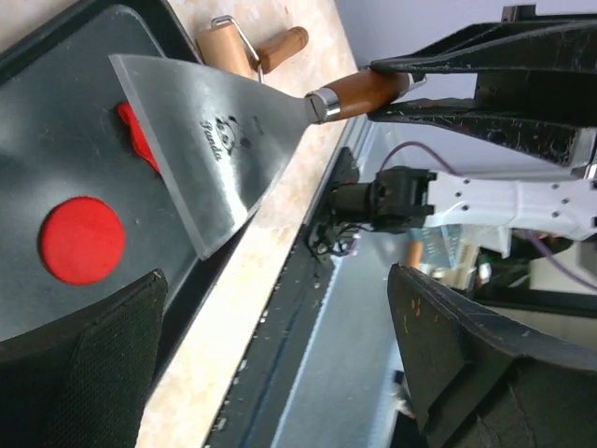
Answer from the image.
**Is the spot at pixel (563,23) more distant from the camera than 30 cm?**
no

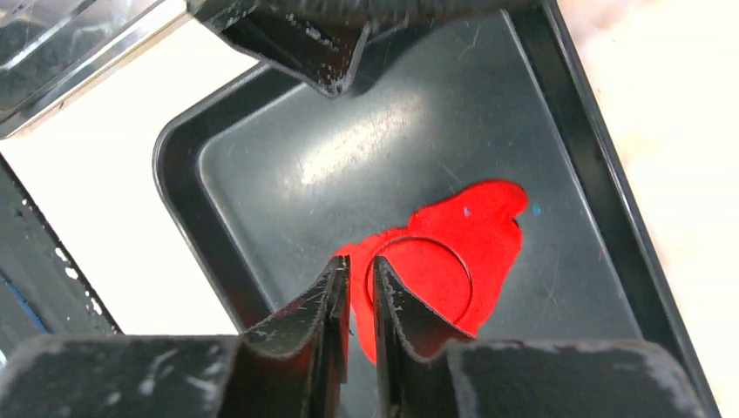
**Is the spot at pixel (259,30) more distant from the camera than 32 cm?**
no

